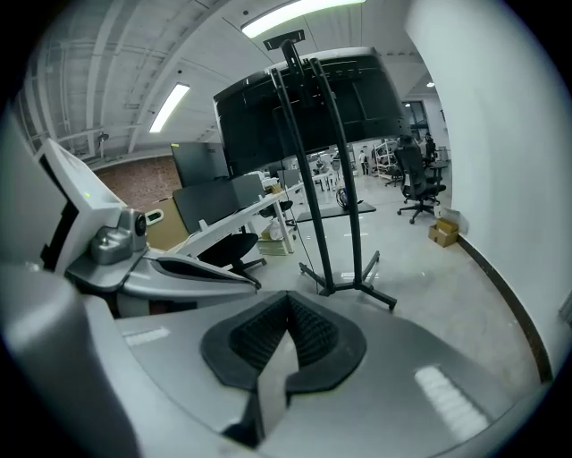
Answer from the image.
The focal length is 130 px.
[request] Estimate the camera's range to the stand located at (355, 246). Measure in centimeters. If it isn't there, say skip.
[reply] 71.7 cm
